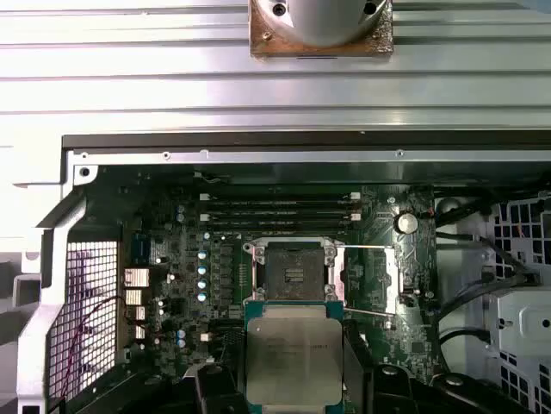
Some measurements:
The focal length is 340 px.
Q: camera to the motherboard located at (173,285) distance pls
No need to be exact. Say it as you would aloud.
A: thirty-four centimetres
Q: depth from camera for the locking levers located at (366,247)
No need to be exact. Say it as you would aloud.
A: thirty-four centimetres
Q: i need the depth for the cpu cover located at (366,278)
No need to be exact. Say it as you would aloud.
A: thirty-four centimetres
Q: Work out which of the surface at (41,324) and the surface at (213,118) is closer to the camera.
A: the surface at (41,324)
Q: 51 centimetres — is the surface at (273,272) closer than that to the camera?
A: yes
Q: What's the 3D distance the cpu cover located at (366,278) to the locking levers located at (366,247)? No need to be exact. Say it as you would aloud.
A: three centimetres
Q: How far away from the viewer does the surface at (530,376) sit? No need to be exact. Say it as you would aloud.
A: thirty centimetres
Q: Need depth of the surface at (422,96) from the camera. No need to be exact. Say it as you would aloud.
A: thirty-eight centimetres
